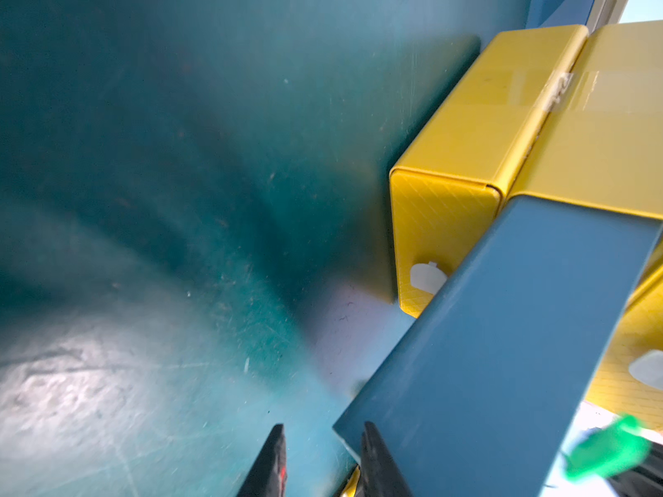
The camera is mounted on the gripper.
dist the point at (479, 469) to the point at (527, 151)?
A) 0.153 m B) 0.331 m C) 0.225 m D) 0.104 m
A

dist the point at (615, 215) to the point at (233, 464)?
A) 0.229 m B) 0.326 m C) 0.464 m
A

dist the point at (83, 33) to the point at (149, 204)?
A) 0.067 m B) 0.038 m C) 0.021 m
B

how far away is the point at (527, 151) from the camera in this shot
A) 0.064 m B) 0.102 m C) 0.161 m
C

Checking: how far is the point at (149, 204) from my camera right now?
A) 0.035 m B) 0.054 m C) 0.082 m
C

